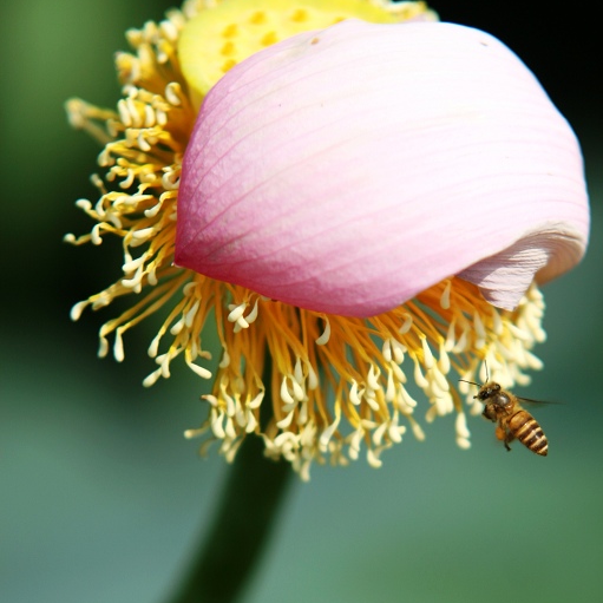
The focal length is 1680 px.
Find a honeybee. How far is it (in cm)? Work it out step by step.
Position in the image: (512, 418)
Endpoints: (482, 386), (546, 453)
Span in the image = √((546 − 482)² + (453 − 386)²) = 93 px
True span ≈ 1.3 cm
Distance = focal length × true span ÷ span in the image = 1680 × 1.3 ÷ 93 = 23.5 cm
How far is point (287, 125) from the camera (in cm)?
19.3
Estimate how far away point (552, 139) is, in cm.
20.3
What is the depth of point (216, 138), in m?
0.196
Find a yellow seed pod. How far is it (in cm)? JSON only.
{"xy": [263, 27], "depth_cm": 22.2}
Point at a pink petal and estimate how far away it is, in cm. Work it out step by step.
Position in the image: (380, 169)
Endpoints: (182, 176), (582, 162)
Span in the image = √((582 − 182)² + (176 − 162)²) = 400 px
True span ≈ 4.6 cm
Distance = focal length × true span ÷ span in the image = 1680 × 4.6 ÷ 400 = 19.3 cm
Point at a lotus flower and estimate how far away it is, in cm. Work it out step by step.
Position in the image: (331, 210)
Endpoints: (118, 72), (539, 341)
Span in the image = √((539 − 118)² + (341 − 72)²) = 500 px
True span ≈ 6.0 cm
Distance = focal length × true span ÷ span in the image = 1680 × 6.0 ÷ 500 = 20.2 cm
